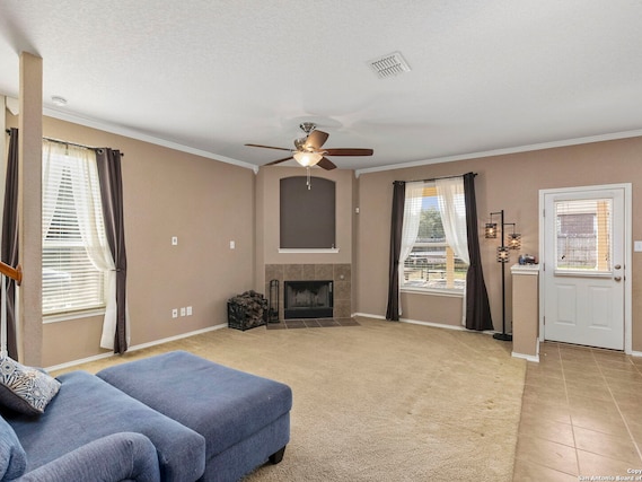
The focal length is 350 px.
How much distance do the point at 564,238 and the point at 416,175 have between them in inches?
87.8

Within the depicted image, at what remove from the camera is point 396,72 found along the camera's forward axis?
2.72 metres

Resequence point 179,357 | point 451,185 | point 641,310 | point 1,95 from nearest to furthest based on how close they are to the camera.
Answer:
point 179,357
point 1,95
point 641,310
point 451,185

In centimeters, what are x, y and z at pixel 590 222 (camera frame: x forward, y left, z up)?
(448, -340, 23)

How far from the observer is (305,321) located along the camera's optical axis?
19.1 ft

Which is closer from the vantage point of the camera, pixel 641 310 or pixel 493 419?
pixel 493 419

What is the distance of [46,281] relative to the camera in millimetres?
3550

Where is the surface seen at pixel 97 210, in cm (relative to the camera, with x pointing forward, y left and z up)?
(383, 248, 34)

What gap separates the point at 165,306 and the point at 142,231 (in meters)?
1.03

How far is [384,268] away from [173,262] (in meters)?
3.41

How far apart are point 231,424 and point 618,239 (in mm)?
4888

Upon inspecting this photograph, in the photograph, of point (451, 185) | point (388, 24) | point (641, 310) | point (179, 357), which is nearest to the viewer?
point (388, 24)

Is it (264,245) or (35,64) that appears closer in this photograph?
(35,64)

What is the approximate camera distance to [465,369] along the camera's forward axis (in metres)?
3.71

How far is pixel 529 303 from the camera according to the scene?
13.3 feet

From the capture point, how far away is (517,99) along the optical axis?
3.29 meters

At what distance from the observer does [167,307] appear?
180 inches

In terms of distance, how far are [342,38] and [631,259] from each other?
4338 millimetres

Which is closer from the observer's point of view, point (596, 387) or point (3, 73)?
point (3, 73)

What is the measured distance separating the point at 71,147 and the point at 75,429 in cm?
317

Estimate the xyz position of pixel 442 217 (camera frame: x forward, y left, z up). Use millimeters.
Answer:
(5456, -1885, 367)

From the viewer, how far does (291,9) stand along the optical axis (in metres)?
2.01

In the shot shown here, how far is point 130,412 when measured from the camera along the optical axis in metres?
1.67
